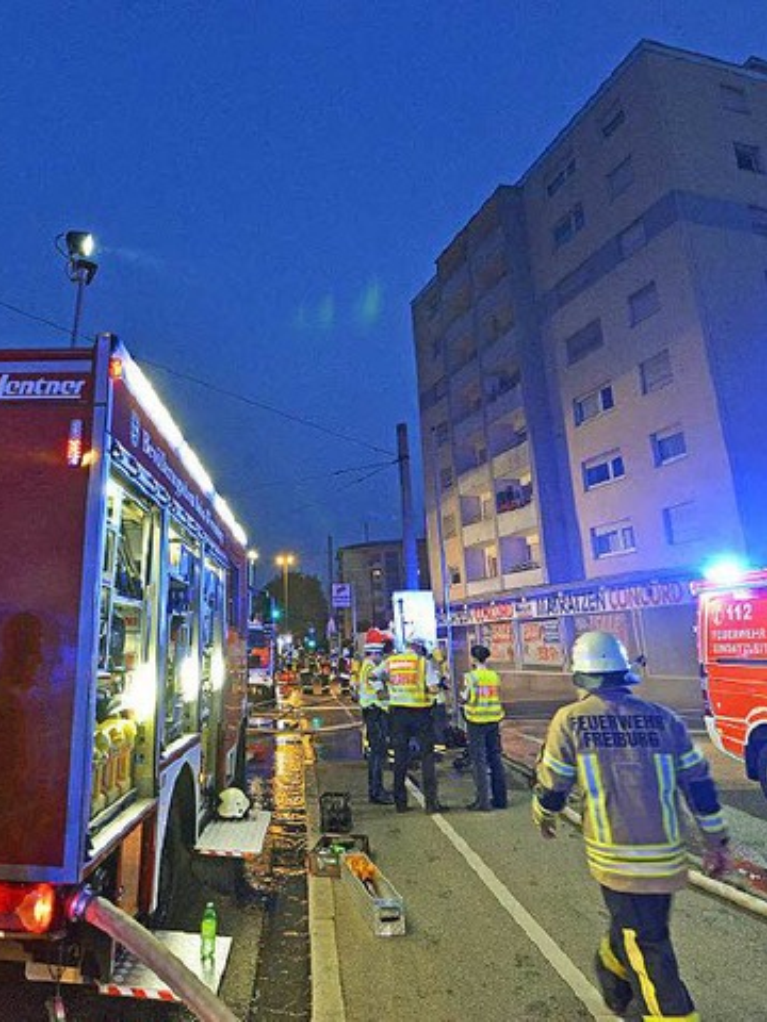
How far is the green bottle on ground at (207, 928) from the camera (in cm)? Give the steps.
Endpoints: (208, 901), (208, 963)
Physical size ≈ 31.8 cm
Size in pixels = 963 - 901 = 62 px
Focal length ≈ 640 px
Distance from the camera = focal length · physical size / size in pixels = 640 · 31.8 / 62 = 328.3 cm
